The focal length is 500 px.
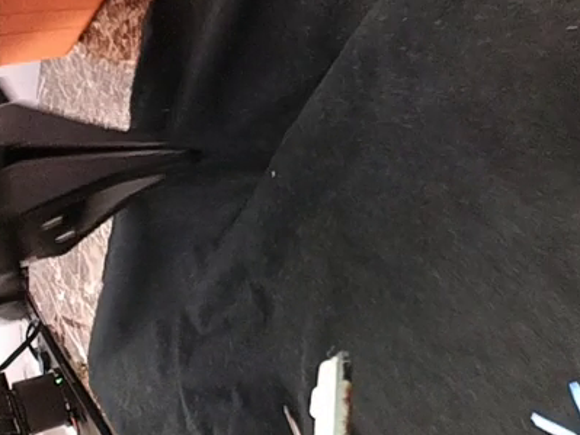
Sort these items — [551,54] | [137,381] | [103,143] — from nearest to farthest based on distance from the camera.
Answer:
1. [551,54]
2. [103,143]
3. [137,381]

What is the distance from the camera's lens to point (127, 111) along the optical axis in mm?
340

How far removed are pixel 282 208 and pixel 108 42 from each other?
0.238m

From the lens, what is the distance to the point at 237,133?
233mm

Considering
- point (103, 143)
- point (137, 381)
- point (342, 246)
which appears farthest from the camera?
point (137, 381)

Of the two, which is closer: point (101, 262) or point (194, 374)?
point (194, 374)

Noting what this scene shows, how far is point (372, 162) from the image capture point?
0.190 metres

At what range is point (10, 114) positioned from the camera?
0.550ft

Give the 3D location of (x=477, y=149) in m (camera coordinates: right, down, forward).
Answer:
(0.063, -0.024, 0.159)

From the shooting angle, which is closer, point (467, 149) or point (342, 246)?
point (467, 149)

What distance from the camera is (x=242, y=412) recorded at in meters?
0.251

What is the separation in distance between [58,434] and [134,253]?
0.464m

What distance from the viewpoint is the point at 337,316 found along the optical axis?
21.1 centimetres

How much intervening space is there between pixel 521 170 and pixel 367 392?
0.375 feet

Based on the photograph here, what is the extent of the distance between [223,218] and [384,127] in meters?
0.104

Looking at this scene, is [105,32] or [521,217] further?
[105,32]

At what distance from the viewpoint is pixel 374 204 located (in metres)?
0.192

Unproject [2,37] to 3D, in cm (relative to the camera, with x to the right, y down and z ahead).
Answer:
(-21.5, -13.6, 31.4)

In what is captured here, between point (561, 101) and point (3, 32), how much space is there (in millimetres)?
359

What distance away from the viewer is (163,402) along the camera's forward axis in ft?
0.973

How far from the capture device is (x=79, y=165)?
0.577 ft

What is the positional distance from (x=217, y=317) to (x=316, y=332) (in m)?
0.067

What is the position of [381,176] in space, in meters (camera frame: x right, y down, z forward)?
(0.035, -0.016, 0.188)
